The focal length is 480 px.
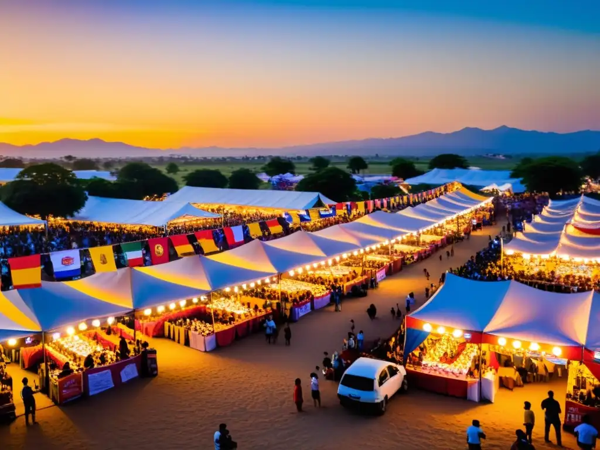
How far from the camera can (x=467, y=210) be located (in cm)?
3350

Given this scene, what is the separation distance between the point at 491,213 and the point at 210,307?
104 feet

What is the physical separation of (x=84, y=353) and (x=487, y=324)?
949cm

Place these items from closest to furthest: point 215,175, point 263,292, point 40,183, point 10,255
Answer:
point 263,292 → point 10,255 → point 40,183 → point 215,175

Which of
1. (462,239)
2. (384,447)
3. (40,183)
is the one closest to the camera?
(384,447)

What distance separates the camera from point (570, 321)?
981 centimetres

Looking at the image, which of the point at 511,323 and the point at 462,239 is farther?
the point at 462,239

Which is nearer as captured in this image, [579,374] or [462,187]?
[579,374]

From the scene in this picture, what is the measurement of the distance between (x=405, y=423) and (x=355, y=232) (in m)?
12.7

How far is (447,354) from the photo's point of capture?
1154 cm

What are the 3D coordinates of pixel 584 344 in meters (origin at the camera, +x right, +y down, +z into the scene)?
(5.33, 2.23, 9.08)

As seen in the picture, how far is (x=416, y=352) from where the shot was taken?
11750mm

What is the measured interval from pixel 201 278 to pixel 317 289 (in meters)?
5.08

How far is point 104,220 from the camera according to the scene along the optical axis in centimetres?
3350

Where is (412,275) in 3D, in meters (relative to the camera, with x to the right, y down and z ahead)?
(5.04, 2.28, 21.80)

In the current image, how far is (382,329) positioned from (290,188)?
53.0 m

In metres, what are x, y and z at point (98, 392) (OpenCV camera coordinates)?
(-4.59, 3.82, 11.03)

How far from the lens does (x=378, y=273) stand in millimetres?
20688

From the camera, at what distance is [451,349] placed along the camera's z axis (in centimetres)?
1175

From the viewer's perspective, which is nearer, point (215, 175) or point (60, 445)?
point (60, 445)

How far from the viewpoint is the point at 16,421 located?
9758mm

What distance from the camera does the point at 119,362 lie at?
37.6 feet

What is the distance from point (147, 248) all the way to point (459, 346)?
10.1 metres
